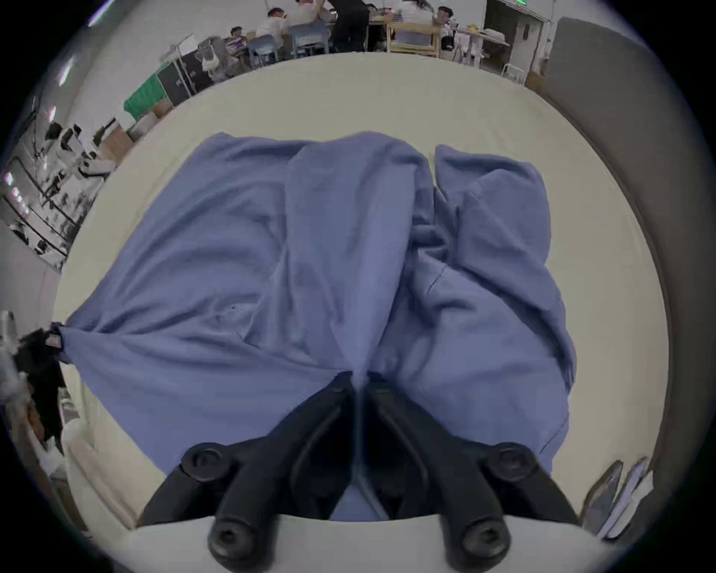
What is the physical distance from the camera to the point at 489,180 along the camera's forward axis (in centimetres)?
20.4

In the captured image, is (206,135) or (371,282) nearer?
(371,282)

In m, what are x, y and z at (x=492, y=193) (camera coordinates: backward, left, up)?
(-0.202, -0.159, 0.110)

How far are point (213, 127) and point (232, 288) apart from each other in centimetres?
36.6

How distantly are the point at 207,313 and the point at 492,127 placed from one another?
0.453 m

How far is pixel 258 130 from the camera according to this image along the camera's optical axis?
0.238 meters

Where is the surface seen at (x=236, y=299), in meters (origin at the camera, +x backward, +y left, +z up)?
(-0.196, 0.124, -0.013)

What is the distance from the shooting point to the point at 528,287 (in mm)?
168

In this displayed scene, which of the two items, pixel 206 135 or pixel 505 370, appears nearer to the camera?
pixel 505 370

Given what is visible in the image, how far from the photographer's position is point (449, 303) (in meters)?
0.167

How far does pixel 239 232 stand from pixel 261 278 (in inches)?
2.50

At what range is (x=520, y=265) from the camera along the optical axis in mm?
175

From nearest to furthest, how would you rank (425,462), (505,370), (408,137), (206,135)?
(425,462) < (505,370) < (408,137) < (206,135)

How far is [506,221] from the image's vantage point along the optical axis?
0.645ft

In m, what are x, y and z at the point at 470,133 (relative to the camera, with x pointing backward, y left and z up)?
(-0.208, -0.149, 0.204)

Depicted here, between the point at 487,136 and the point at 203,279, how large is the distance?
404 millimetres

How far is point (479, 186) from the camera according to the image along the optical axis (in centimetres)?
20.1

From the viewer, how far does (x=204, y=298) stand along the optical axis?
191 mm

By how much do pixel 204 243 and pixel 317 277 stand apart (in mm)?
150

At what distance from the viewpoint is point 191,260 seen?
0.661 feet

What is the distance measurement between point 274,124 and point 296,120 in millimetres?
36

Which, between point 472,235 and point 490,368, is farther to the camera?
point 472,235

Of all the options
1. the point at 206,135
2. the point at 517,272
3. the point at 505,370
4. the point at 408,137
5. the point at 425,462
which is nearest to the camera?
the point at 425,462
